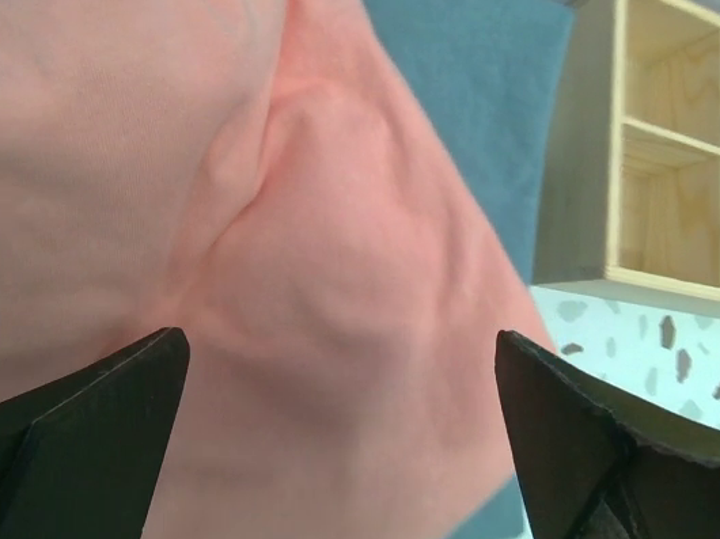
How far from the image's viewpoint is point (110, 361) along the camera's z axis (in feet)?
0.377

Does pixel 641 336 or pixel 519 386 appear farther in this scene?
pixel 641 336

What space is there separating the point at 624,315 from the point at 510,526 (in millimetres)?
146

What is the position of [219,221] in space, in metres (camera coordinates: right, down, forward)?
(-0.046, -0.016, 0.173)

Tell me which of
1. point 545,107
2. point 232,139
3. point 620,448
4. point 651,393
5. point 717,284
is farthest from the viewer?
point 651,393

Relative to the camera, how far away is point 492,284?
0.200 metres

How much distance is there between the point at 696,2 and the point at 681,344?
19.9 cm

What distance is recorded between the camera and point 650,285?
247 mm

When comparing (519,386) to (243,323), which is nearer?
(519,386)

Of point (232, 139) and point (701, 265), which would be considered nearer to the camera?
point (232, 139)

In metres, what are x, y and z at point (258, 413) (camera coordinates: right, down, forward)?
(-0.033, 0.047, 0.175)

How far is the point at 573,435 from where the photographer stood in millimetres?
94

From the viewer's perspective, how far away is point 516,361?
0.421 feet

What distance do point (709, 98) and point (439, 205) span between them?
195 millimetres

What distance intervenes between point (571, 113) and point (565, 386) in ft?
0.696

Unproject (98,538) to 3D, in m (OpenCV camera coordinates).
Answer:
(-0.049, 0.051, 0.101)

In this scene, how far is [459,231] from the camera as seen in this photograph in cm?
19.9

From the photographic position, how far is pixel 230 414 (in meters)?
0.173

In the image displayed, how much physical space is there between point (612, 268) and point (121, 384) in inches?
8.31

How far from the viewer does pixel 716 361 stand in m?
0.333

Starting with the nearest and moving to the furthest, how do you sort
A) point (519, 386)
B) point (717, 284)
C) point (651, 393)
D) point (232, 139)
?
point (519, 386), point (232, 139), point (717, 284), point (651, 393)

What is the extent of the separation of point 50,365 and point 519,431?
130 mm

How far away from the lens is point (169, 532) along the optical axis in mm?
167
